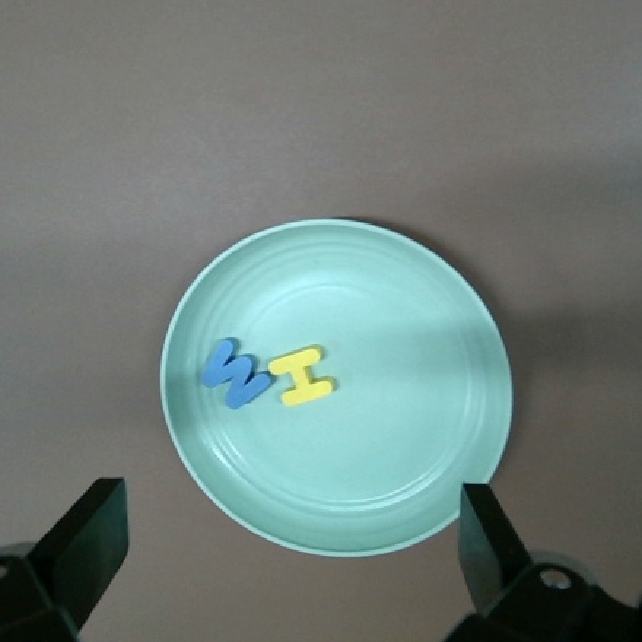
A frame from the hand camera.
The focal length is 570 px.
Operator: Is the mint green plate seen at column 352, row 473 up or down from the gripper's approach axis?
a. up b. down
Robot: b.
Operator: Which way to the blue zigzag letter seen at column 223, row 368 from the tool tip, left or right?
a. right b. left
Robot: b.
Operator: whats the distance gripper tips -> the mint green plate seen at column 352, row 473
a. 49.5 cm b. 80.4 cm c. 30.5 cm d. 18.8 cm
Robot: d.
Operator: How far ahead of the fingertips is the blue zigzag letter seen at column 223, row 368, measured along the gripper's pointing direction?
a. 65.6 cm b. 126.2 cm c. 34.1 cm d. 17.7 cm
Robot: d.
